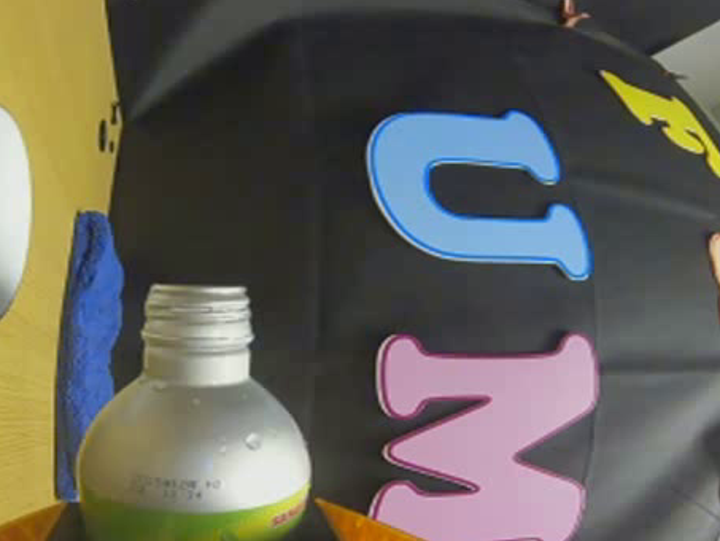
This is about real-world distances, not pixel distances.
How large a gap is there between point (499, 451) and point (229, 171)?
1.703 ft

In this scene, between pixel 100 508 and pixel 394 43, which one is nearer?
pixel 100 508

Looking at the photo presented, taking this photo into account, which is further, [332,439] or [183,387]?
[332,439]

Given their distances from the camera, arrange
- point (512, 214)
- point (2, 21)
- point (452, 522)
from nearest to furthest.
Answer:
point (2, 21) < point (452, 522) < point (512, 214)

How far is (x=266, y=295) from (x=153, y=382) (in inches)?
17.47

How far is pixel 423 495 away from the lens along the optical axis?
1.610 ft

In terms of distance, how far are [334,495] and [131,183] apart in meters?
0.517

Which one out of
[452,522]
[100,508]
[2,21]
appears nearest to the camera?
[100,508]

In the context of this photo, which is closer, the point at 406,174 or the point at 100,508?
the point at 100,508

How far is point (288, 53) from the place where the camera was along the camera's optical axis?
655mm

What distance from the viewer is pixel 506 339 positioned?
1.862ft

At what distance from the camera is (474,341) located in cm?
56.0

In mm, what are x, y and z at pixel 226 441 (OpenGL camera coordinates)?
(-30, -45, -102)

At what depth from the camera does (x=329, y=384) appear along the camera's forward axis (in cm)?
52.0

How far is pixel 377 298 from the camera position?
561mm

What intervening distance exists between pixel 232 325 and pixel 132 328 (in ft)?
1.517

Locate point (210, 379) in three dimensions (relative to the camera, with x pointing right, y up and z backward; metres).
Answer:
(-0.036, -0.030, -0.110)

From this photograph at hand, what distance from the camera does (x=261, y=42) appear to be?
64.3 cm

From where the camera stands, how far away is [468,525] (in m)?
0.484

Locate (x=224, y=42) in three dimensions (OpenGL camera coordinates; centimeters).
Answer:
(-16.3, 40.8, -63.9)

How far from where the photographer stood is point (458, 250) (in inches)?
23.16

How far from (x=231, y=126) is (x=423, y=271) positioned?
1.145 ft

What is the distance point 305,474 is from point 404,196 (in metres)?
0.512
